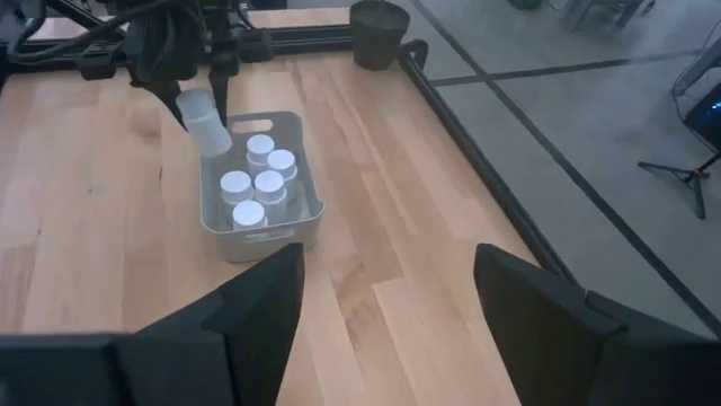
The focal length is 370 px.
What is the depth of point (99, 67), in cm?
33.7
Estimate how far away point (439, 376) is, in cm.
40.7
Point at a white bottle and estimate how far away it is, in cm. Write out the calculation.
Location: (272, 193)
Endpoints: (256, 198), (286, 196)
Apparent size = √((286 - 256)² + (198 - 196)²) = 30 px
True size ≈ 3.8 cm
Depth = focal length × true size / apparent size = 370 × 3.8 / 30 = 46.9 cm
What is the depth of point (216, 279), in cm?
44.3
